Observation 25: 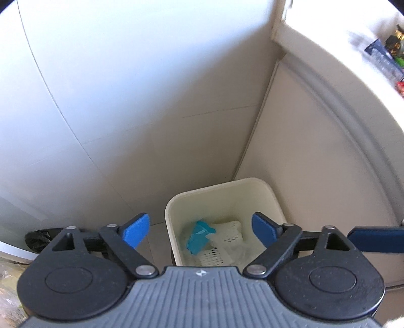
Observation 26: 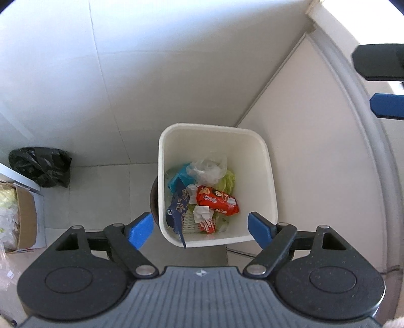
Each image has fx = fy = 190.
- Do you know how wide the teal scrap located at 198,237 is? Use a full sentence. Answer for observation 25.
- A gripper closing on the teal scrap located at 198,237 needs an opening of about 48 mm.
